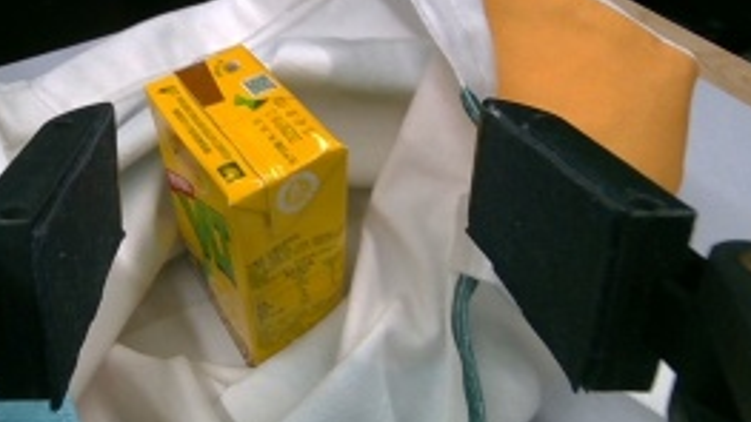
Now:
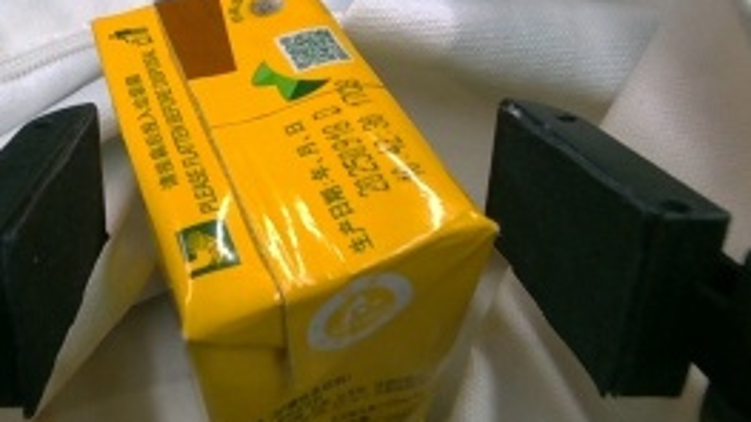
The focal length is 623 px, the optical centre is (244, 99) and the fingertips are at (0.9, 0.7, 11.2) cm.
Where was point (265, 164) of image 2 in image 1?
[247, 137]
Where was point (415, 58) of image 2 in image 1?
[313, 82]
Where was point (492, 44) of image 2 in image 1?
[352, 70]
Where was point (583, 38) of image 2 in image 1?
[399, 61]
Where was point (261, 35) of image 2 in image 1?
[233, 81]
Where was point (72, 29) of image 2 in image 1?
[106, 92]
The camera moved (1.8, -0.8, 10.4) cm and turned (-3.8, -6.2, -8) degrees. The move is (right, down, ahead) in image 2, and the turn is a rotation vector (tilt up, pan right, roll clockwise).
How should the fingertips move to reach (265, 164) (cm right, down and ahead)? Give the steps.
Match in image 1: (247, 137)
Lens distortion: small
With the camera's turn undone = (247, 137) rotated by (3.8, 6.2, 8) degrees = (312, 101)
Disparity in y = 101 - 164 = -63 px
Pixels from centre = 101 - 99 = 2 px
Depth = (focal length * move down - pixels from centre * move ahead) / disparity = (623 * (-0.8) - 2 * 10.4) / (-63) = (-498.4 - 20.8) / (-63) = -519.2 / (-63) = 8.2 cm
Right of the camera = (x - centre x) * depth / focal length = (265 - 244) * 8.2 / 623 = 0.3 cm
Down from the camera = (y - centre y) * depth / focal length = (164 - 99) * 8.2 / 623 = 0.9 cm
From the fingertips = (right, down, depth) - fingertips = (0.3, 0.9, 8.2) - (0.9, 0.7, 11.2) = (-0.6, 0.2, -3.0) cm
Would closing now pinch that exact spot? maybe
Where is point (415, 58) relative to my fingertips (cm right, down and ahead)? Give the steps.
Match in image 1: (313, 82)
Lens distortion: small
With the camera's turn undone = (313, 82) rotated by (3.8, 6.2, 8) degrees = (387, 55)
Disparity in x = 387 - 415 = -28 px
Pixels from centre = 387 - 244 = 143 px
Depth = (focal length * move right - pixels from centre * move ahead) / disparity = (623 * 1.8 - 143 * 10.4) / (-28) = (1121.4 - 1487.2) / (-28) = -365.8 / (-28) = 13.1 cm
Right of the camera = (x - centre x) * depth / focal length = (415 - 244) * 13.1 / 623 = 3.6 cm
Down from the camera = (y - centre y) * depth / focal length = (58 - 99) * 13.1 / 623 = -0.9 cm
From the fingertips = (right, down, depth) - fingertips = (3.6, -0.9, 13.1) - (0.9, 0.7, 11.2) = (2.7, -1.6, 1.9) cm
Would closing now pinch that exact spot? no
